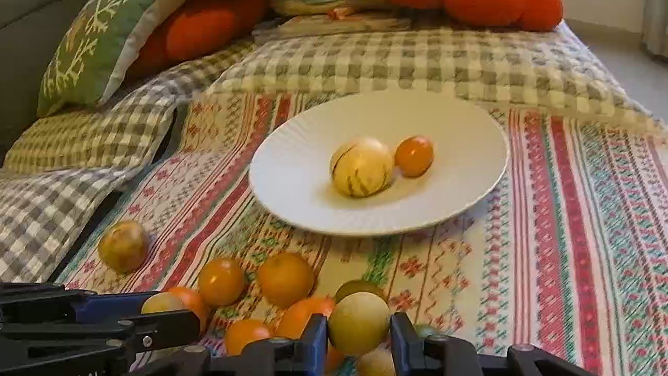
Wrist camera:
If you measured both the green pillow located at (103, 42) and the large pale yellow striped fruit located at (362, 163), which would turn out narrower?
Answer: large pale yellow striped fruit
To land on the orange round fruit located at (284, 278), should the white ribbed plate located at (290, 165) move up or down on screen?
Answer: down
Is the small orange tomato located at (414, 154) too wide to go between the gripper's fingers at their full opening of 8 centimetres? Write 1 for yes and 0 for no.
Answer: 0
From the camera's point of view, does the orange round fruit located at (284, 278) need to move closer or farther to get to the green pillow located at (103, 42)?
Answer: farther
